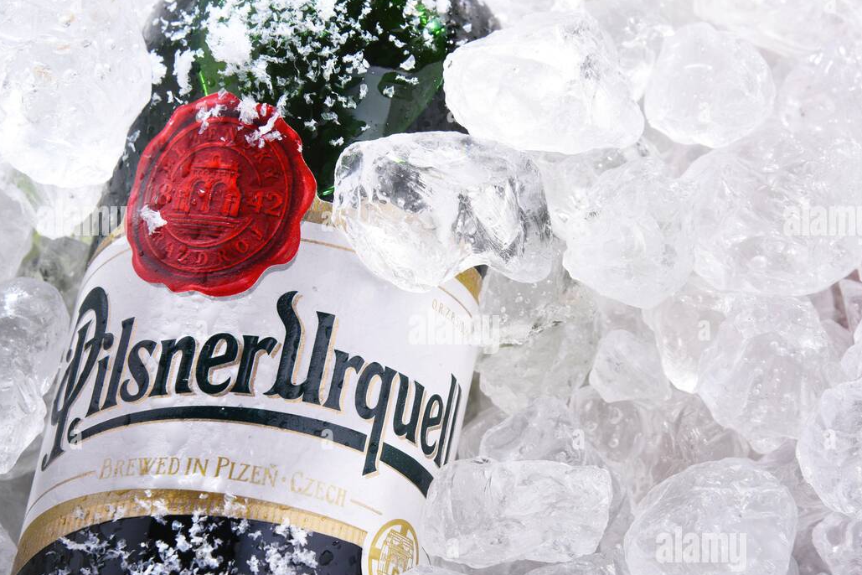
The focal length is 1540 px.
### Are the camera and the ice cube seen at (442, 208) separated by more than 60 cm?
No.

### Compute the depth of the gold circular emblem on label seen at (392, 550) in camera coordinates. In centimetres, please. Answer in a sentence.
The gold circular emblem on label seen at (392, 550) has a depth from the camera of 25.5 cm.

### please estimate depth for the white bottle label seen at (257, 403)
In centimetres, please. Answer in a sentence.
Looking through the camera, the white bottle label seen at (257, 403) is about 24.7 cm away.

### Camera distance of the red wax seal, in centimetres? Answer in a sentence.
The estimated depth of the red wax seal from the camera is 25.4 cm.

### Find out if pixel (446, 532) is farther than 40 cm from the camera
No.

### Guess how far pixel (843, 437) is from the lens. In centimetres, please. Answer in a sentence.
From the look of it, pixel (843, 437) is 25.7 cm from the camera.

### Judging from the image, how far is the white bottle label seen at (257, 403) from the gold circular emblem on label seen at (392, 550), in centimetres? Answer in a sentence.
The gold circular emblem on label seen at (392, 550) lies at a distance from the white bottle label seen at (257, 403) of about 3.3 cm.

